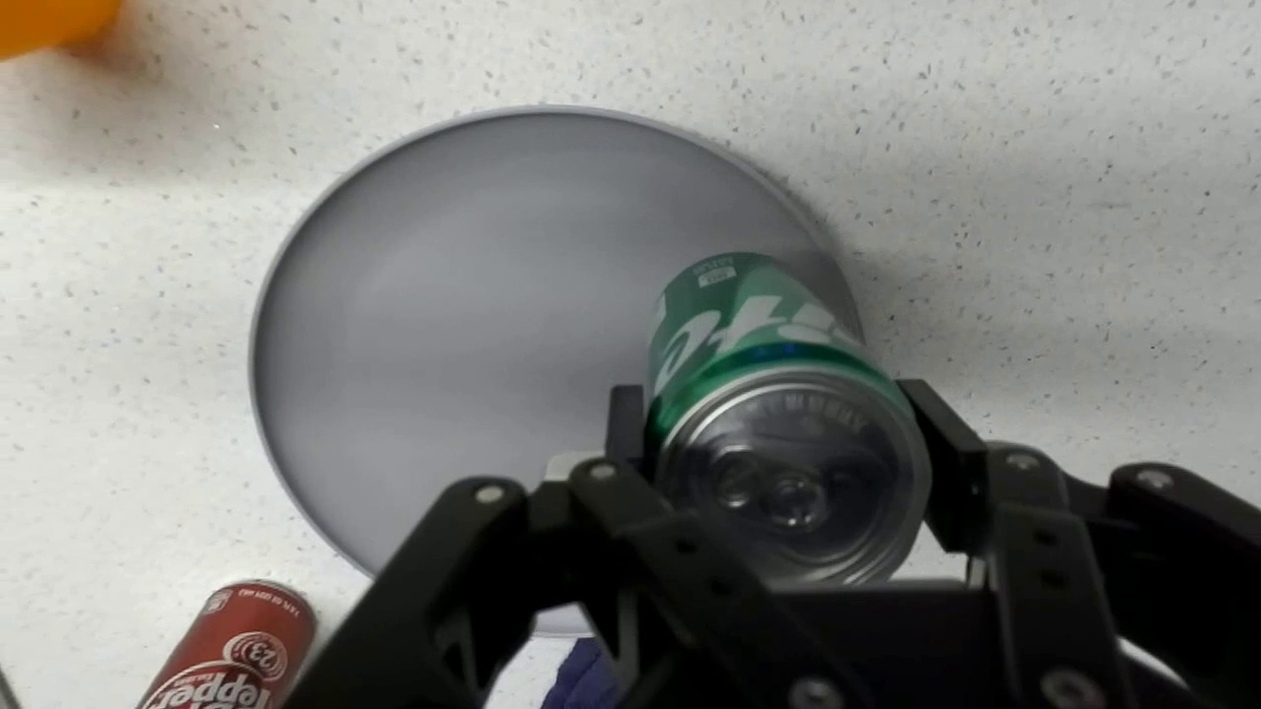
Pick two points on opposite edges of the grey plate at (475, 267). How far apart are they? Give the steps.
Real size ≈ 23.1 cm
Edges: (261, 431), (735, 159)
Size in pixels = √((735 − 261)² + (431 − 159)²) = 546 px
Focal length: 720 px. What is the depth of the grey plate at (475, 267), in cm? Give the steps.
Distance from the camera = focal length × real size / size in pixels = 720 × 23.1 / 546 = 30.5 cm
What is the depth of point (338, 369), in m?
0.31
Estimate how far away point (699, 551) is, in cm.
9.1
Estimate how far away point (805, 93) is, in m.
0.27
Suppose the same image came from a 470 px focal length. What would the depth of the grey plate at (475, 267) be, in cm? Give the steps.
Distance from the camera = focal length × real size / size in pixels = 470 × 23.1 / 546 = 19.9 cm
